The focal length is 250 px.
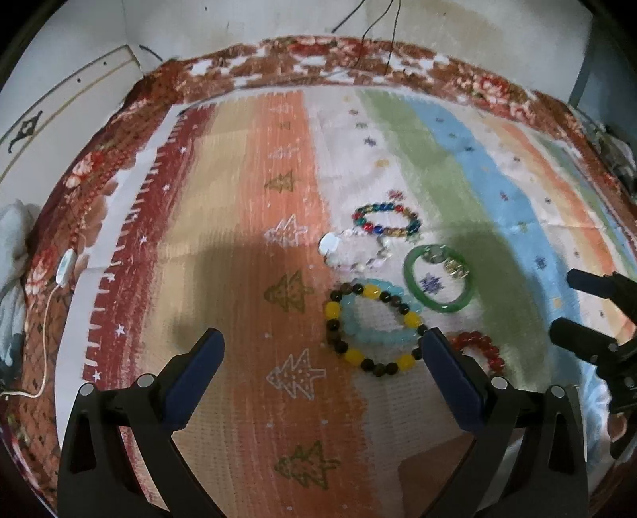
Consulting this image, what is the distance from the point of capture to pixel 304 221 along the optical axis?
0.243 m

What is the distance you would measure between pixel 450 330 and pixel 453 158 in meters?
0.286

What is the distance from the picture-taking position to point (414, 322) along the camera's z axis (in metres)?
0.184

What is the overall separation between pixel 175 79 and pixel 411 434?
0.918 m

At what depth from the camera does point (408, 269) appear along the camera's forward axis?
220mm

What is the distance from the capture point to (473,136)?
38.4 cm

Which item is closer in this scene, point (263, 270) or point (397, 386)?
point (397, 386)

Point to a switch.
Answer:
(63, 270)

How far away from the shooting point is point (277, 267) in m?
0.214

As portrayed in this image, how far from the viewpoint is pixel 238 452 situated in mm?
126

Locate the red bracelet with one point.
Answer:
[480,351]

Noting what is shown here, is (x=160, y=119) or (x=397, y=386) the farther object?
(x=160, y=119)

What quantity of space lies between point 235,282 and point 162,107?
1.791ft

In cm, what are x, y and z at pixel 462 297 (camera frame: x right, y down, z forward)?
(13.3, 3.3, 20.5)

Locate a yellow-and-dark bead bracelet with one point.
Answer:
(374, 329)

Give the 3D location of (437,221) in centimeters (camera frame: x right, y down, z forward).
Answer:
(13.1, -4.7, 25.4)

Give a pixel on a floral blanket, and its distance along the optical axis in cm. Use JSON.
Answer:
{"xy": [319, 71], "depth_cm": 50.5}

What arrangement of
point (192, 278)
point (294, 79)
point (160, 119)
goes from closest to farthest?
point (192, 278), point (160, 119), point (294, 79)

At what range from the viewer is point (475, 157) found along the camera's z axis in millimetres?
340

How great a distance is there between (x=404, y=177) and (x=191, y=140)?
34.3 cm

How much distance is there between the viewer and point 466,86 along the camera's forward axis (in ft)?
1.848
